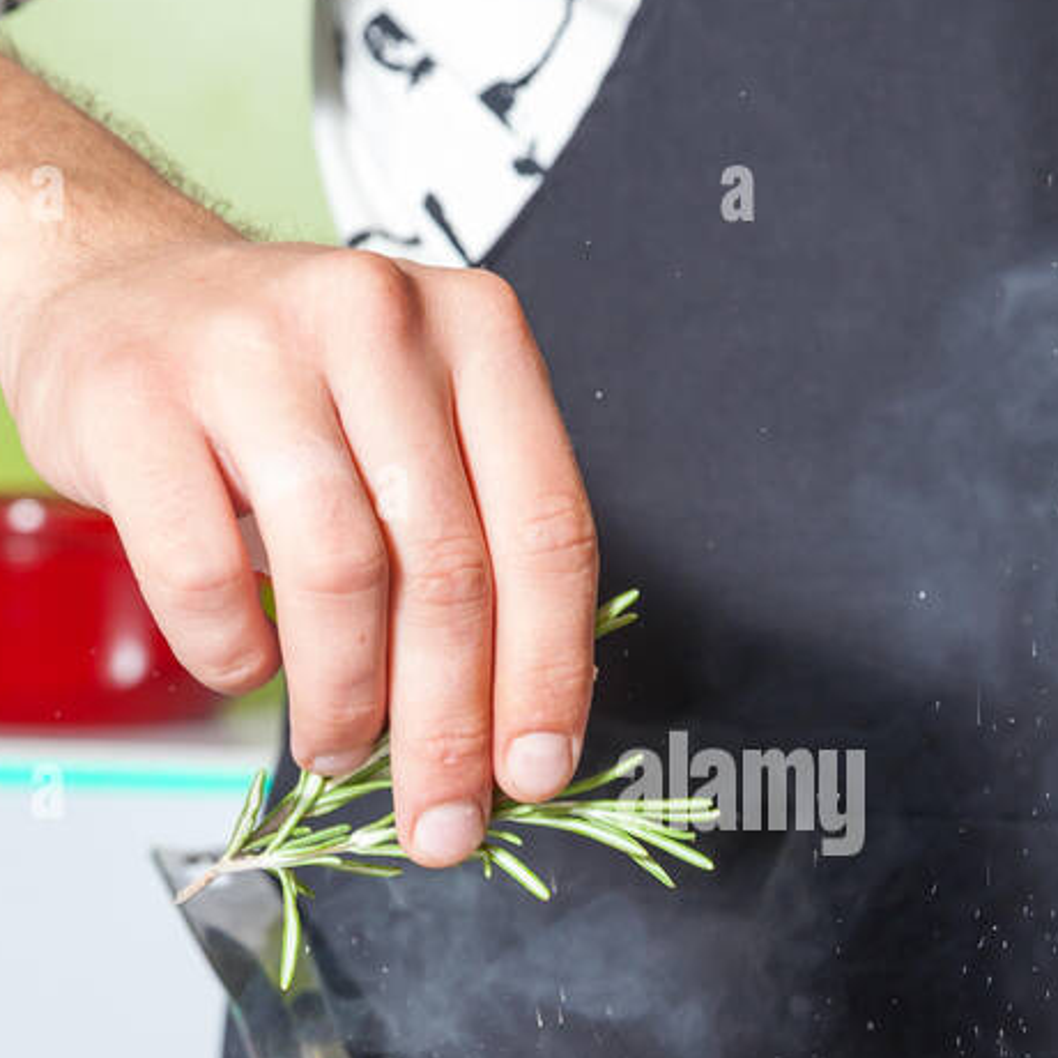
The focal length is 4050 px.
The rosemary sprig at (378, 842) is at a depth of 32.5 in.
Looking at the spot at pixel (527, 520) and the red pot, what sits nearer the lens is the spot at pixel (527, 520).
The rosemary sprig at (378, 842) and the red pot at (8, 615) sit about 24.3 in from each other.
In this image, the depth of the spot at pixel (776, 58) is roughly 39.2 in.
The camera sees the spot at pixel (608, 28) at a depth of 39.1 in.
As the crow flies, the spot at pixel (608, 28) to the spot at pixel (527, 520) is 12.1 in.
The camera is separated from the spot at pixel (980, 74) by 39.6 in.
